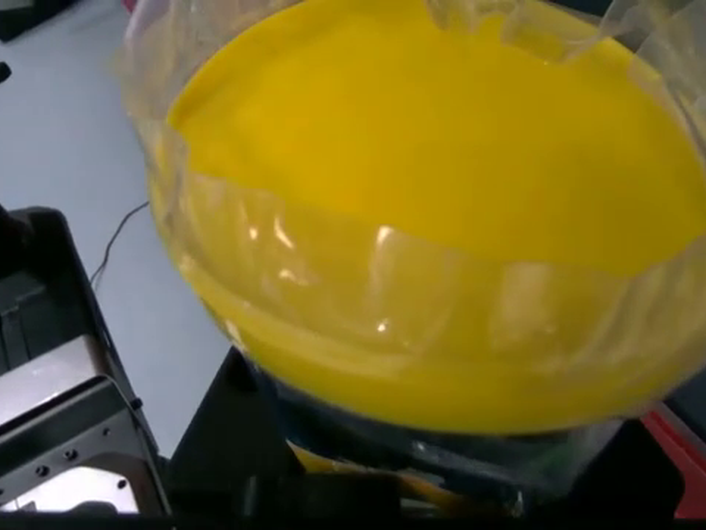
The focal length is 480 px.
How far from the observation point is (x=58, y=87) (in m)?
2.08

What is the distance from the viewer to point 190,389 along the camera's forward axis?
1.28 m

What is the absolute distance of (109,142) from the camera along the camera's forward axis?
5.961 feet

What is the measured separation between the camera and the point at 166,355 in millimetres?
1337

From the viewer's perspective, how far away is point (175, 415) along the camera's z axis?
4.096 ft

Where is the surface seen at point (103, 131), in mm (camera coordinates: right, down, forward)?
(-960, -513, 1855)

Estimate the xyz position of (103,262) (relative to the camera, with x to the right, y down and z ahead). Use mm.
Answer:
(-797, -7, 1542)

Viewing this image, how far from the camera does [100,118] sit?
1900 millimetres

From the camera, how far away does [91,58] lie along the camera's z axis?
212.1 cm

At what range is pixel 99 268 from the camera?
5.019 ft

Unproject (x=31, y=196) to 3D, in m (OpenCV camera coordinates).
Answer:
(-1.196, -0.255, 1.791)

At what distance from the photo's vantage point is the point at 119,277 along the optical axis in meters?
1.50
